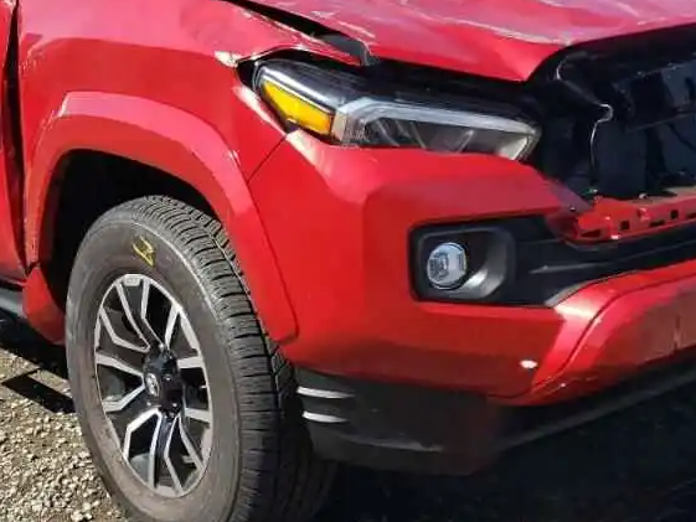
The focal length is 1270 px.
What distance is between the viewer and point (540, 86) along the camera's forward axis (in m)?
2.64

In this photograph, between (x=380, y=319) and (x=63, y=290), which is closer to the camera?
(x=380, y=319)

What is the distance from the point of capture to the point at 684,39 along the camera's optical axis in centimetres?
289

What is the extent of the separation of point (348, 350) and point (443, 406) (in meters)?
0.25

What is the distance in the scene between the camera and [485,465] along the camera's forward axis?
107 inches

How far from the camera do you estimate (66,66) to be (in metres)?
3.20

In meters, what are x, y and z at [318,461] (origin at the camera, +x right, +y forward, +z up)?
(-0.07, 2.87, -0.45)

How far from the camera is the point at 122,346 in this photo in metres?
3.16

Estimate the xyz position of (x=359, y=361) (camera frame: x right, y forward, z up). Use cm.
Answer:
(2, 258, -20)

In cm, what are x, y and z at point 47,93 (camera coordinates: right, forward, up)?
(-78, 327, 44)

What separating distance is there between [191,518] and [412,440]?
0.65 meters

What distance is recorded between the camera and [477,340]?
8.35 ft

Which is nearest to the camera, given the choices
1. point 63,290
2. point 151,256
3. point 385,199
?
point 385,199

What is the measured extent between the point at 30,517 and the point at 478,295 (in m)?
1.55

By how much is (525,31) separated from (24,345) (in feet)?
9.15

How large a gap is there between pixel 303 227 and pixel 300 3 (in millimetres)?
536

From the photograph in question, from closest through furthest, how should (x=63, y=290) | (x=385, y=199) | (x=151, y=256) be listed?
(x=385, y=199) < (x=151, y=256) < (x=63, y=290)

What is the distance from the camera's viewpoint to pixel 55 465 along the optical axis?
3.74 meters

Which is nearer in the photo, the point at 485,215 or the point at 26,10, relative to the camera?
the point at 485,215

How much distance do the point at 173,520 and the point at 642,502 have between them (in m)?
1.14

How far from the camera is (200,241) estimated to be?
2.84 meters

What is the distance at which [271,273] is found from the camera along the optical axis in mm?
2620

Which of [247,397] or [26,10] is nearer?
[247,397]
